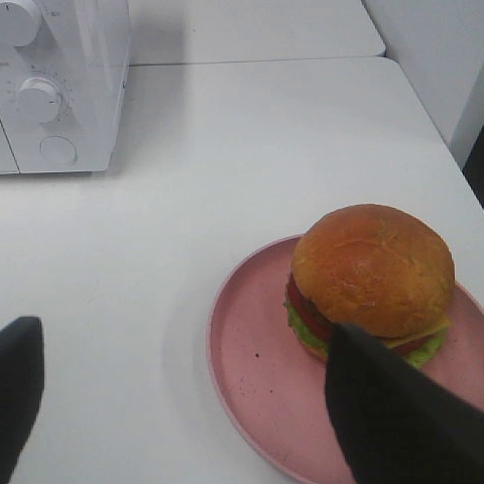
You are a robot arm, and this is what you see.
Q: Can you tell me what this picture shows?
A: A burger sits on a round pink plate on a white surface, with dark gripper fingers at the bottom and a light grey appliance-like object with round knobs at the top left.
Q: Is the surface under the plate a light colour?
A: Yes, it's white.
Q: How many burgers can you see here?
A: There is one burger.
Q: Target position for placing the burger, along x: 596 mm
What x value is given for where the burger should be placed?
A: The given x value is 596 mm.
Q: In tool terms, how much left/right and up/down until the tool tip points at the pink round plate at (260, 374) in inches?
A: 2.2 to the right, 6.5 down
